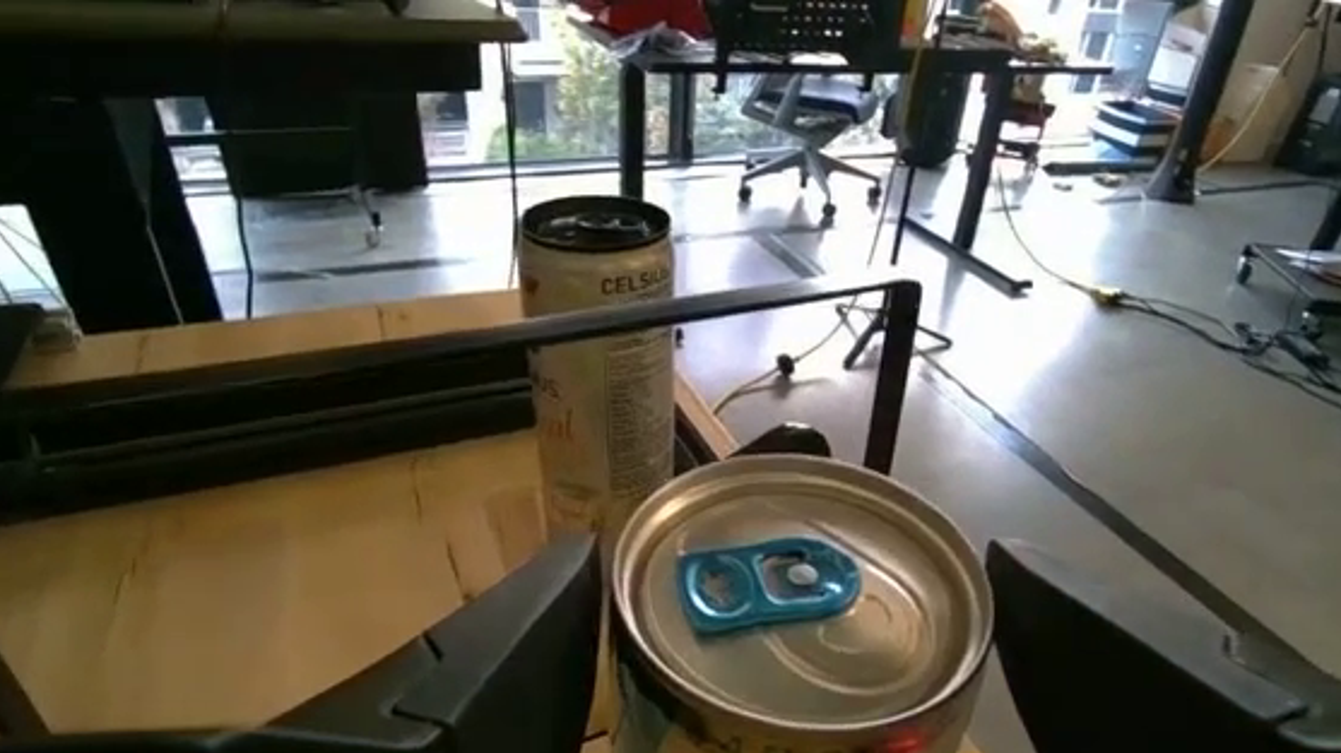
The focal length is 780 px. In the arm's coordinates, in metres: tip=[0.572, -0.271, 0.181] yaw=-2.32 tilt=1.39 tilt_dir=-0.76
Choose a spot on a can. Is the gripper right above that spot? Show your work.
Can: at (802, 600)
Going straight down, the gripper lands at: (814, 568)
Gap right in the picture: about -0.003 m
Gap up in the picture: about -0.011 m
Picture right, in the arm's axes = (cos(yaw), sin(yaw)) = (cos(-2.32), sin(-2.32)) = (-0.681, -0.732)
Picture up, in the arm's axes = (-sin(yaw), cos(yaw)) = (0.732, -0.681)
Move = gap right * picture right + gap up * picture up = -0.003 * (-0.681, -0.732) + (-0.011) * (0.732, -0.681) = (-0.006, 0.010) m
New position = tip + move = (0.572, -0.271) + (-0.006, 0.010) = (0.566, -0.261) m
Length of the move = sqrt((-0.006)^2 + 0.010^2) = 0.012 m
Lined up (within 0.02 m)? 0.012 < 0.02, so yes
